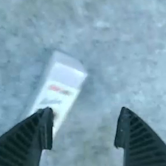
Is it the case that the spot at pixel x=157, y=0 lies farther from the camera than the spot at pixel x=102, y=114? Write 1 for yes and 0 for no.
0

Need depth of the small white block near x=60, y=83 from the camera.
around 4.8 in

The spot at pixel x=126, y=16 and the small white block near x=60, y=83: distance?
around 1.7 in

